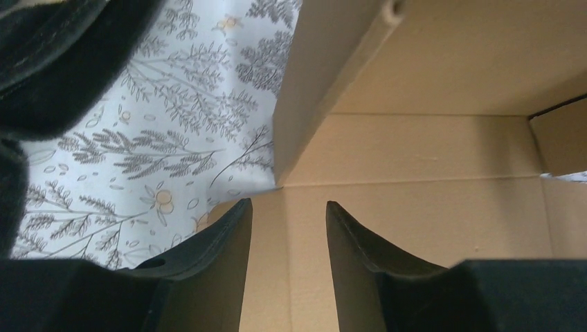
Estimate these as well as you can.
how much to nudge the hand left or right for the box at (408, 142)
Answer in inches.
right: 4.0

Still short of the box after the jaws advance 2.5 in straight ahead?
Yes.

